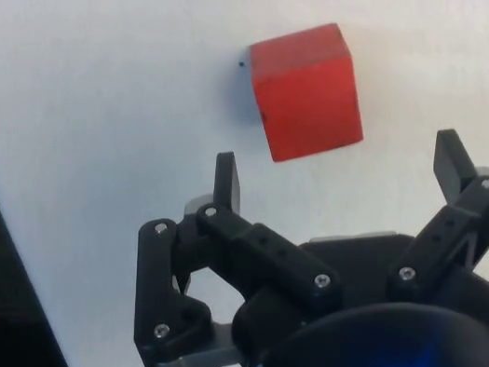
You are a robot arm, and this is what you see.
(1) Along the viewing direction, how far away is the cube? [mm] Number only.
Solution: 279
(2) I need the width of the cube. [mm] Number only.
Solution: 49
